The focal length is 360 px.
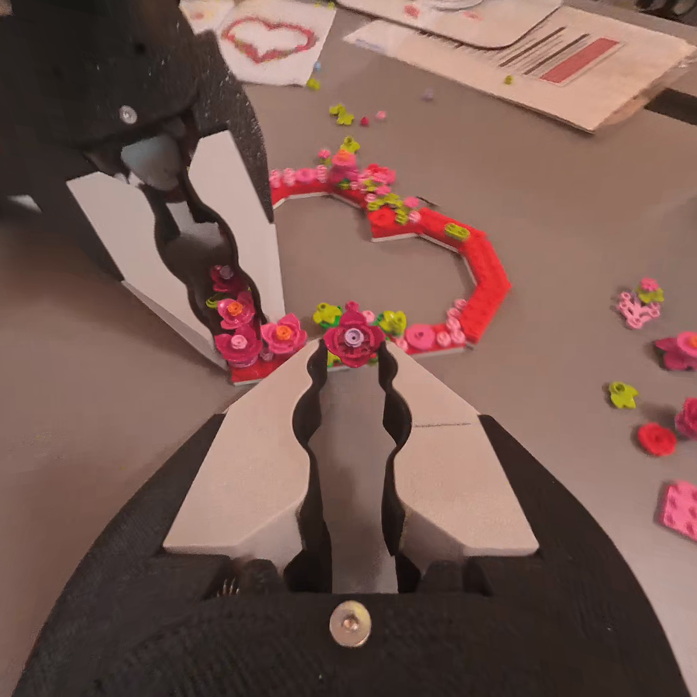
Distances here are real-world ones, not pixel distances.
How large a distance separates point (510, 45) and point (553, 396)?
0.397m

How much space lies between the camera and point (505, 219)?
0.259m

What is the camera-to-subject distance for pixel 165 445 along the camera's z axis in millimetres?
179

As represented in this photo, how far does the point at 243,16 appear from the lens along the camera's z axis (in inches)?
16.96

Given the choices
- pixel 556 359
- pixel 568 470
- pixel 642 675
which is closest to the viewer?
pixel 642 675

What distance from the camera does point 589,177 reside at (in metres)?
0.279

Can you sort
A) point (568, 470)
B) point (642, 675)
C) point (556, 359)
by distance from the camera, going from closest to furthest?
point (642, 675) → point (568, 470) → point (556, 359)

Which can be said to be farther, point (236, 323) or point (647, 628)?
point (236, 323)

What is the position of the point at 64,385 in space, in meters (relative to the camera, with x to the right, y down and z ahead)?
(-0.158, 0.023, 0.200)

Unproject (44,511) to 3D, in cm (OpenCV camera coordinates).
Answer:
(-14.3, 7.8, 16.4)

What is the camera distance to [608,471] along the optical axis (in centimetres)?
16.4

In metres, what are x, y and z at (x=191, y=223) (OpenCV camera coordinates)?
(-0.113, -0.087, 0.266)

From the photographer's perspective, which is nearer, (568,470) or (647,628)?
(647,628)

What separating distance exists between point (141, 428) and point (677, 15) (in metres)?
2.930

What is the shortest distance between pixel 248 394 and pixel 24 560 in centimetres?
15.0

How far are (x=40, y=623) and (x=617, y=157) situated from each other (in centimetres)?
45.6

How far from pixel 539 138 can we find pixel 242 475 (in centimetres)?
35.5

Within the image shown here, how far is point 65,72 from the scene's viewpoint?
141 mm

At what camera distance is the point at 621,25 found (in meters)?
0.408

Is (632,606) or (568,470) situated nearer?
(632,606)

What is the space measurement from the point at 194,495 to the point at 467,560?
0.179ft

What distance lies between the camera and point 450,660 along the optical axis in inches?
1.68

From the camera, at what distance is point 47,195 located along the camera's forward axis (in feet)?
0.490
